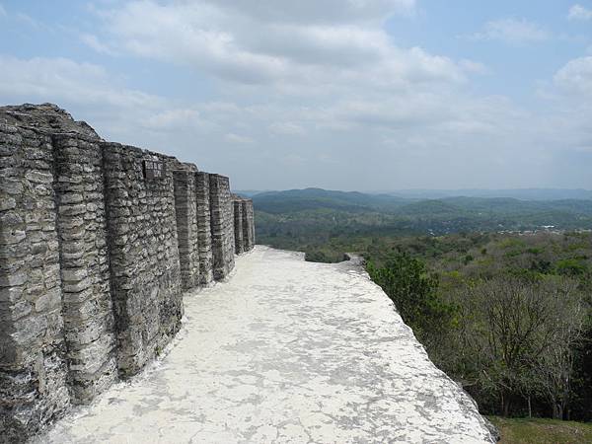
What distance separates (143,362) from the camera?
19.4 feet

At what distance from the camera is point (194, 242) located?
33.5 feet

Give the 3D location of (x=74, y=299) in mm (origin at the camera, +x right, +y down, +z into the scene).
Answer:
(-2424, 848, 4746)

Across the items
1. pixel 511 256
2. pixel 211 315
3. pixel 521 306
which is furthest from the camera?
pixel 511 256

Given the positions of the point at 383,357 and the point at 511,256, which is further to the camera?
the point at 511,256

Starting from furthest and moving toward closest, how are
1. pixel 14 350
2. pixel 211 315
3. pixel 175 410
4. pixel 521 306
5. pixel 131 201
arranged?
1. pixel 521 306
2. pixel 211 315
3. pixel 131 201
4. pixel 175 410
5. pixel 14 350

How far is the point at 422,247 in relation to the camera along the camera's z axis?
46312mm

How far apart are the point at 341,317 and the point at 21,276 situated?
5840 mm

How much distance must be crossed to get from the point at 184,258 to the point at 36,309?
5.50 meters

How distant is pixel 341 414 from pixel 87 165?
4.06m

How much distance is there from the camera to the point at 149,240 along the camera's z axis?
6.48 m

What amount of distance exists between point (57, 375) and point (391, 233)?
73.6 m

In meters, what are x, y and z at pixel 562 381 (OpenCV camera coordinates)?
(7.88, 4.71, 12.80)

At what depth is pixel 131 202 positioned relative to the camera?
5867 millimetres

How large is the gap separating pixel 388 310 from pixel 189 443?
18.2 feet

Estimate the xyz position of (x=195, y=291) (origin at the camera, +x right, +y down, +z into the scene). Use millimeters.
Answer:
(-2358, 1638, 10211)

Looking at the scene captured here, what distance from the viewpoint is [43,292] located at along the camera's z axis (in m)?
4.40

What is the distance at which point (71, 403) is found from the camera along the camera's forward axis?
4785 millimetres

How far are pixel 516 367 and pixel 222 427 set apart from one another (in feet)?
37.8

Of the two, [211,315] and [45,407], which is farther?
[211,315]

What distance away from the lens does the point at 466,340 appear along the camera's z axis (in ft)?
46.6

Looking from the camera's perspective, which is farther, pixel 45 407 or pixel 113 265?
pixel 113 265

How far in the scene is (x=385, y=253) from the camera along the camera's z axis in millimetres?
40594
